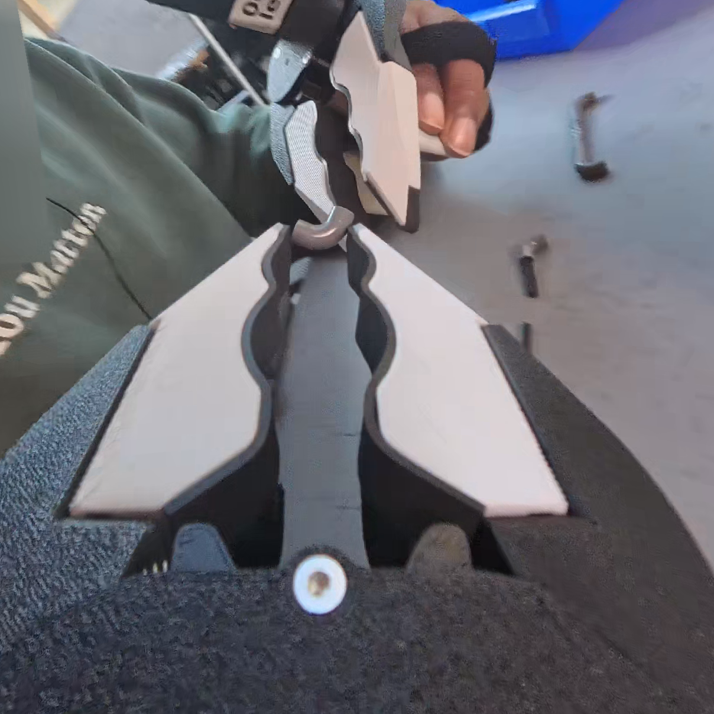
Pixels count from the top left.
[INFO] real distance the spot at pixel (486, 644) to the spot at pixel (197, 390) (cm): 5.3
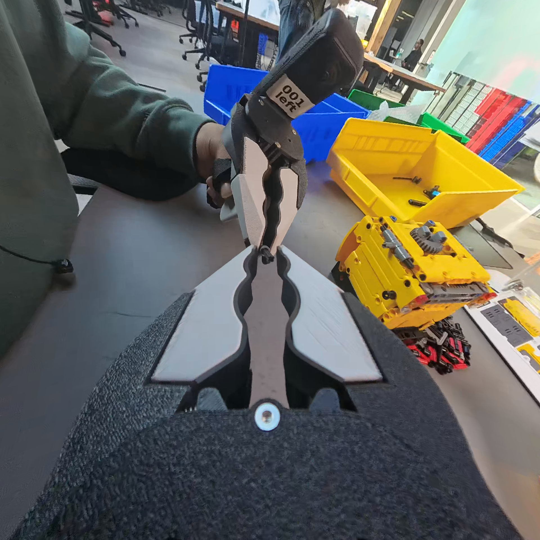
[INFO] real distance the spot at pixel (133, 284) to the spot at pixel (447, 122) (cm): 613.4
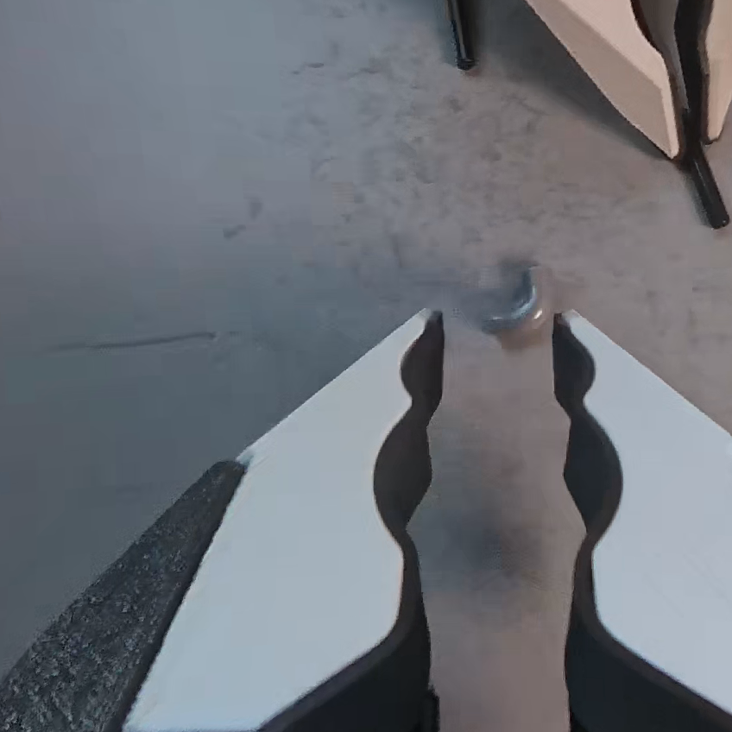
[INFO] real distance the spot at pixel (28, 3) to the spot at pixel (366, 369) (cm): 16.5
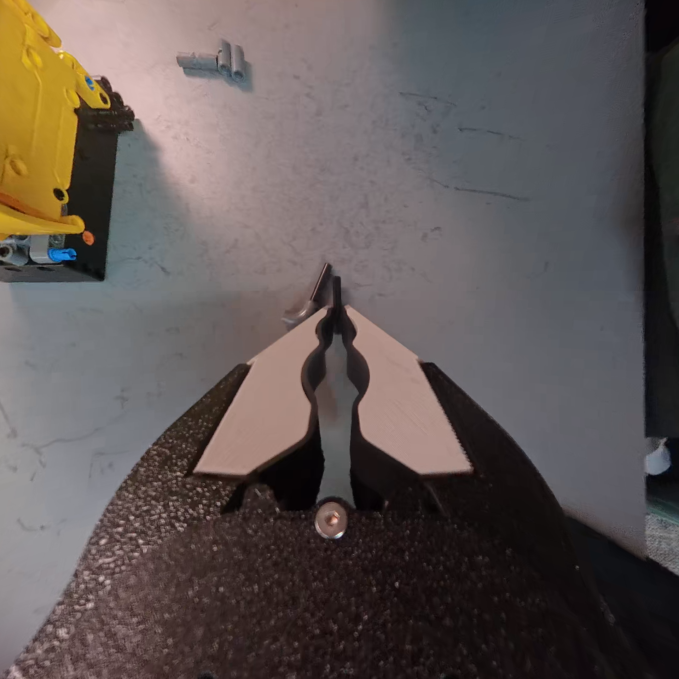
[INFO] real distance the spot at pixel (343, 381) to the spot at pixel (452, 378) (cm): 5.9
